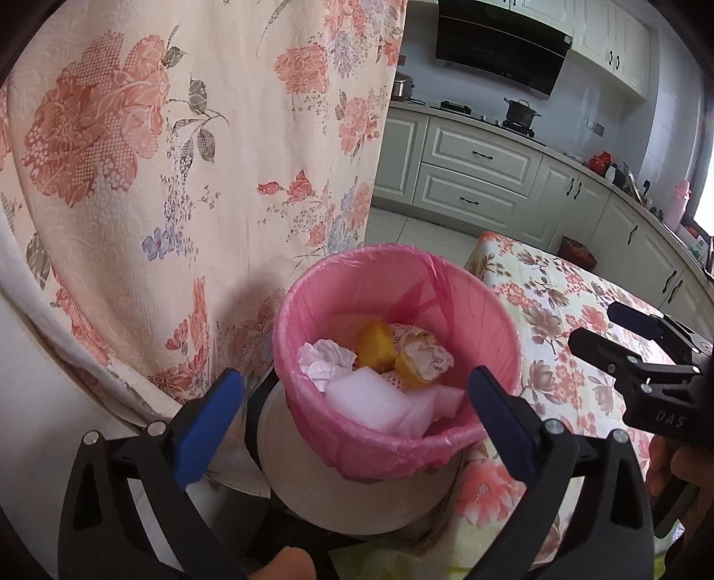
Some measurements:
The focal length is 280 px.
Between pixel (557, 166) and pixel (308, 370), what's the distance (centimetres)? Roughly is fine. Approximately 181 centimeters.
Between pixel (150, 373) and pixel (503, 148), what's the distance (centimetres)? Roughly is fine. Approximately 180 centimeters.
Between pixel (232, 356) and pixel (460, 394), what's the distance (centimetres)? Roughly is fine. Approximately 28 centimeters.
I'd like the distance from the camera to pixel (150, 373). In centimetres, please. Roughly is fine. Close to 16 centimeters.
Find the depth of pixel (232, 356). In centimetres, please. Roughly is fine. The camera is 30 centimeters from pixel (232, 356).
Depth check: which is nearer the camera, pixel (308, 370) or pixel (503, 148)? Pixel (308, 370) is closest.
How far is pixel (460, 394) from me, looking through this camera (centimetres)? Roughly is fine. Close to 31 centimeters.
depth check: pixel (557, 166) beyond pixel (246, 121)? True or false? True
